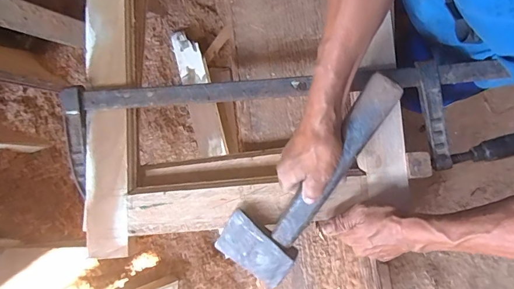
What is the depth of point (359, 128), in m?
0.492
